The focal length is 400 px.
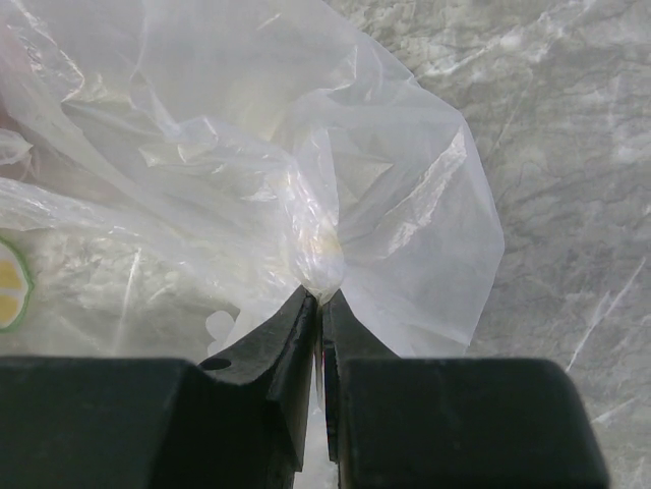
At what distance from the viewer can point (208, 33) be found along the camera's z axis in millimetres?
187

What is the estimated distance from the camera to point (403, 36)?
0.180 metres

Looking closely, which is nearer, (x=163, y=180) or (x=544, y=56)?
(x=544, y=56)

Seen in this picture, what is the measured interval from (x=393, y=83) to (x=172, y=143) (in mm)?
112

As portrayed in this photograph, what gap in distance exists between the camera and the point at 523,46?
0.574 feet

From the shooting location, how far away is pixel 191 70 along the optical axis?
0.192m

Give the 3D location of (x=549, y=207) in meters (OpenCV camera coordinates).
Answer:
(0.101, -0.016, 0.186)

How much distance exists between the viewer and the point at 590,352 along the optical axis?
19.6cm

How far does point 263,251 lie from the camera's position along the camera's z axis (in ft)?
0.659

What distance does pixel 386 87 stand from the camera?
0.184m

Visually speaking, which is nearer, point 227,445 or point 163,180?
point 227,445

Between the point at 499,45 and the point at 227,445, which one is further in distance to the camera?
the point at 499,45

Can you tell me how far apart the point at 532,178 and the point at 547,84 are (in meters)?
0.042

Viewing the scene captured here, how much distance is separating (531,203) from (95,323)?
0.240 m

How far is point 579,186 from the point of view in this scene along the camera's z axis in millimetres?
183

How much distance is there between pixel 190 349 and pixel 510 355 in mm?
170

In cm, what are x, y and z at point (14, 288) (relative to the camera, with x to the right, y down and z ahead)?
(-18.3, 2.6, 22.6)

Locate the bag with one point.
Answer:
[203, 173]
